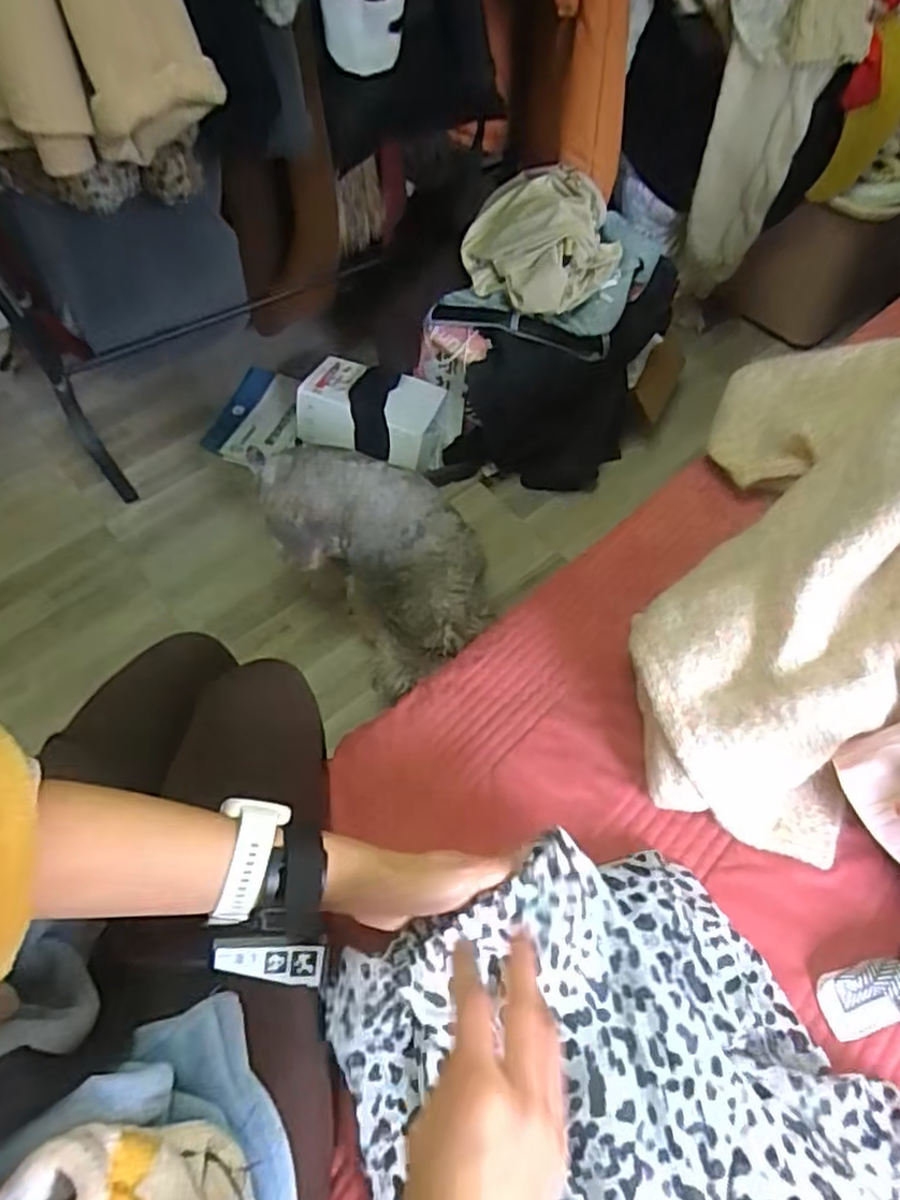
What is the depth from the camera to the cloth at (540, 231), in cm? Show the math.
Edges: (459, 252), (621, 252)
Physical span across the line of sight ~ 26.2 cm
Apparent span = 621 - 459 = 162 px
Focal length ~ 700 px
Depth = focal length * physical span / apparent span = 700 * 26.2 / 162 = 113.2 cm
